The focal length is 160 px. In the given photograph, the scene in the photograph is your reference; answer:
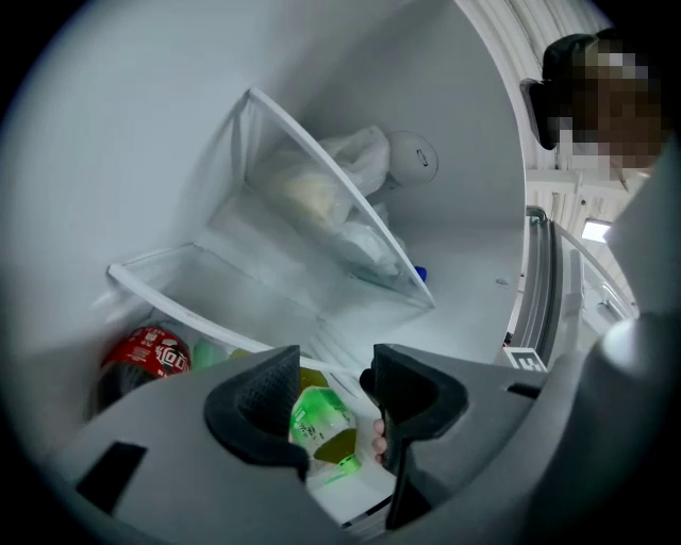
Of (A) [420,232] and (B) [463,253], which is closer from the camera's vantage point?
(B) [463,253]

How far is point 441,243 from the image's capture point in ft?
1.170

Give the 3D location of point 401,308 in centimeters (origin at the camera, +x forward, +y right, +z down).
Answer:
(34.7, 14.0, 8.4)

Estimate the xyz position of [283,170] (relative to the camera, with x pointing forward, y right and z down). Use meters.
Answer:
(0.255, -0.102, -0.181)

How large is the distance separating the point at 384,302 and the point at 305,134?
1.190ft

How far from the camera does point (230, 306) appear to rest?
33.8cm

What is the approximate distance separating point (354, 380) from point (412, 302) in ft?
0.704

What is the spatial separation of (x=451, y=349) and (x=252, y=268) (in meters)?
0.449

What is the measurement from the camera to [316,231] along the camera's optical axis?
0.320 metres

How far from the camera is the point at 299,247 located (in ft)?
1.354

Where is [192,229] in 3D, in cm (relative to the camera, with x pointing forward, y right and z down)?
(21.1, -25.0, -7.1)

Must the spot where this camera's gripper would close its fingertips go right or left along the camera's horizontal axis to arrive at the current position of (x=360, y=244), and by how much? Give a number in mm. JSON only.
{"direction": "right", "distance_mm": 25}

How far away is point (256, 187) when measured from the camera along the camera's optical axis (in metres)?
0.295

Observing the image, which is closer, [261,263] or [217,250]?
[217,250]

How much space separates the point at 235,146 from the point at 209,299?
32.3cm

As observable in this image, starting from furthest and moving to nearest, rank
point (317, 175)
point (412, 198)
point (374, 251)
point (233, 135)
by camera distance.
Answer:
point (412, 198), point (374, 251), point (317, 175), point (233, 135)

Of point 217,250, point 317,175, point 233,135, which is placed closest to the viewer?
point 233,135

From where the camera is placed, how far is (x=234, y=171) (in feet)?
0.675

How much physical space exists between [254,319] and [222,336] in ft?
0.963

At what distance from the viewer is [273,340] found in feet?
1.355

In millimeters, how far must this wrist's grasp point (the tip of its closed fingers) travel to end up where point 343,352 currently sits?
319

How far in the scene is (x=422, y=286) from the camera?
0.245m

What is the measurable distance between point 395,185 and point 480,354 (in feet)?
1.291

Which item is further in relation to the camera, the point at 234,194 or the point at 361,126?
the point at 234,194

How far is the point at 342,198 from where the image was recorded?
0.855 ft

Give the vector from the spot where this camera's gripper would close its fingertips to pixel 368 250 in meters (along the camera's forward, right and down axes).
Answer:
(0.159, 0.041, -0.088)

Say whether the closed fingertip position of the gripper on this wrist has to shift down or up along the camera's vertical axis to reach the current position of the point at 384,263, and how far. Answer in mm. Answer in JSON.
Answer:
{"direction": "up", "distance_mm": 68}
